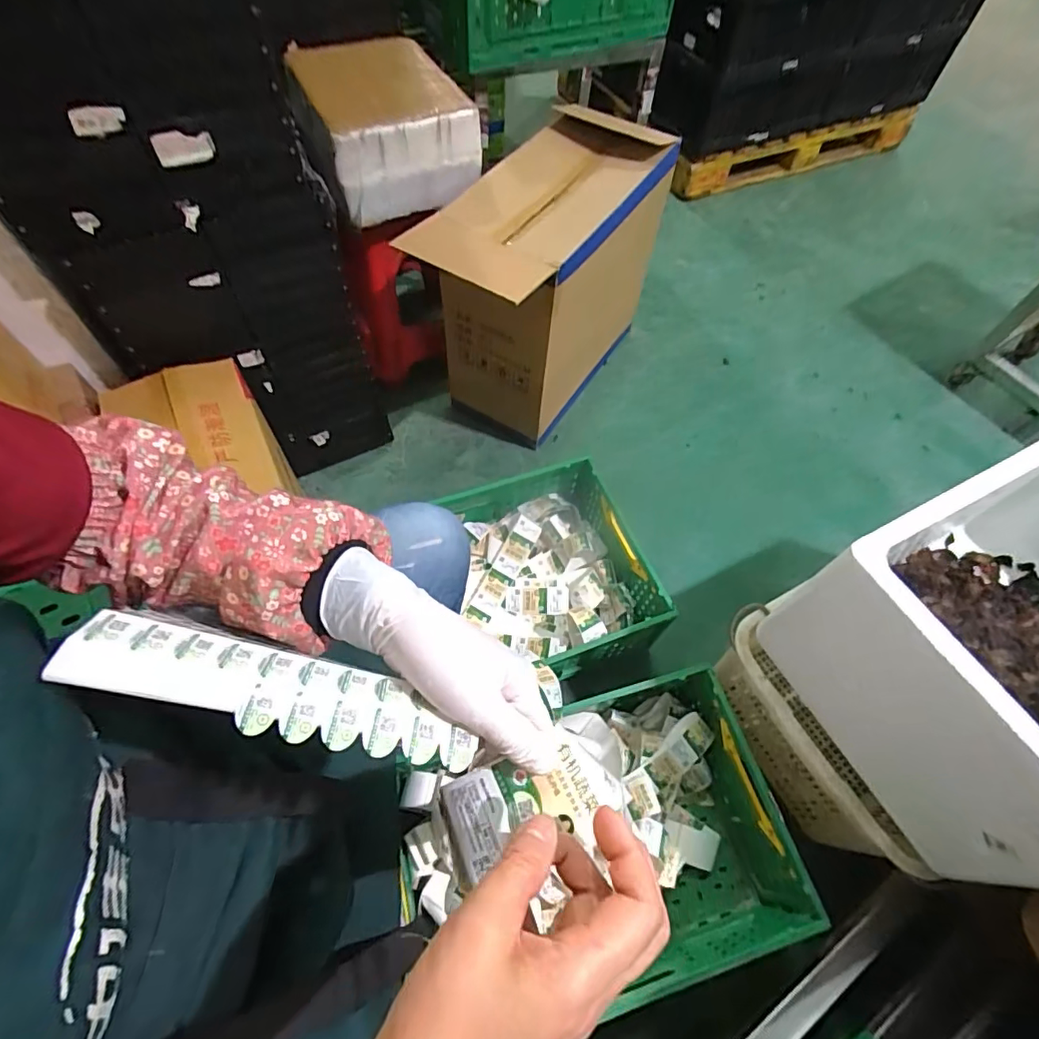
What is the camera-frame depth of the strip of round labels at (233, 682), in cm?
27.1
